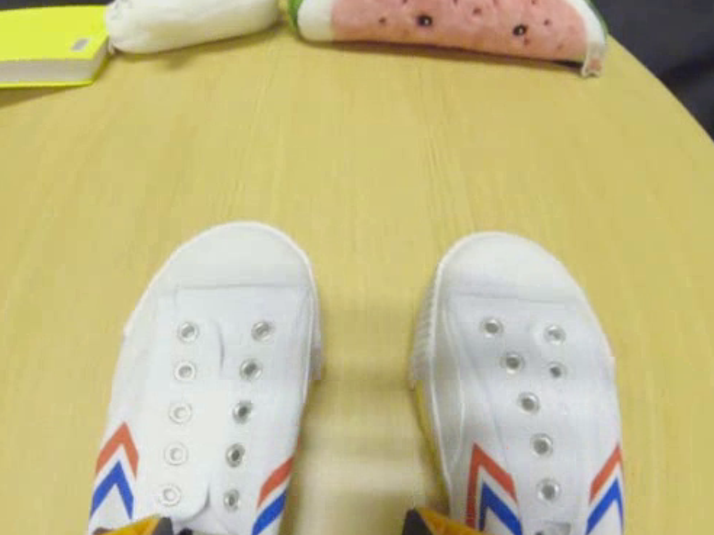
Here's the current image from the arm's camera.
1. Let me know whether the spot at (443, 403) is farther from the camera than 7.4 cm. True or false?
True.
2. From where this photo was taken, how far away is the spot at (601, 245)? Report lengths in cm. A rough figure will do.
26
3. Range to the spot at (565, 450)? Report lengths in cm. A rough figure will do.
15
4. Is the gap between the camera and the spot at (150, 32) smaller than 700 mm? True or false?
True.
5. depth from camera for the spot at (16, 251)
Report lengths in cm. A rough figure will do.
26
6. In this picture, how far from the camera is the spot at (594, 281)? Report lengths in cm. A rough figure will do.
24
